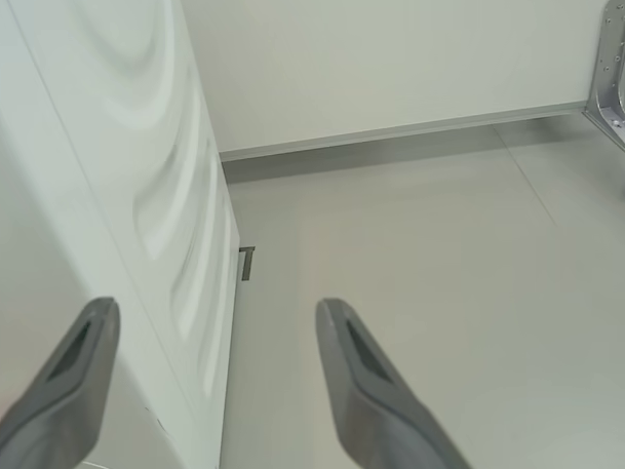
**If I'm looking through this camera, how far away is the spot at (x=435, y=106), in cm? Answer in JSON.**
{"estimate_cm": 89.5}

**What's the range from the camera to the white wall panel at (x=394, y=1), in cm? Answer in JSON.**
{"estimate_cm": 80.3}

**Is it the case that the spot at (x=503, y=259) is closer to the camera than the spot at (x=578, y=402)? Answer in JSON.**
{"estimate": false}

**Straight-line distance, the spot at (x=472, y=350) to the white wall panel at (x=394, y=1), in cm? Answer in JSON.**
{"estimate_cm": 50.2}

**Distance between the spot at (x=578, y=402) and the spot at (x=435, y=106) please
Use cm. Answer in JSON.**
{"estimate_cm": 51.3}

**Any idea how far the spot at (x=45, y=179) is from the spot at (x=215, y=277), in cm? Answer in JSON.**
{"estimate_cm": 35.8}

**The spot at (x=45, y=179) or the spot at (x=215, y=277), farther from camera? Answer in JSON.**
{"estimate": "spot at (x=215, y=277)"}

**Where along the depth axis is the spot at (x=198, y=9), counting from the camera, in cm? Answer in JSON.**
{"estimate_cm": 77.4}

